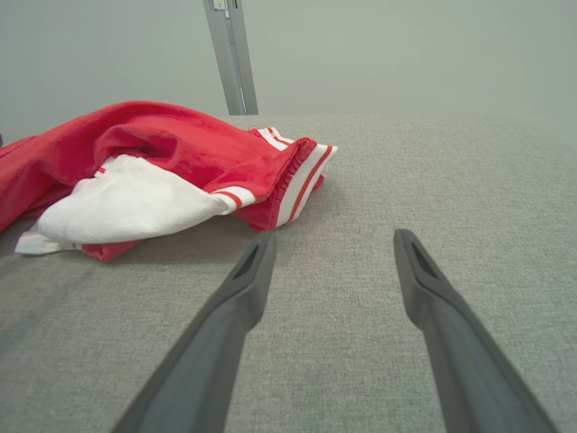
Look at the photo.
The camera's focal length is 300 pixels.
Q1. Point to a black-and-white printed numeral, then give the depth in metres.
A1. I don't see a black-and-white printed numeral.

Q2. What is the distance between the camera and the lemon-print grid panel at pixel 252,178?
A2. No lemon-print grid panel in view, so I can't say.

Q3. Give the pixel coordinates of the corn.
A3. I can't find the corn in this picture.

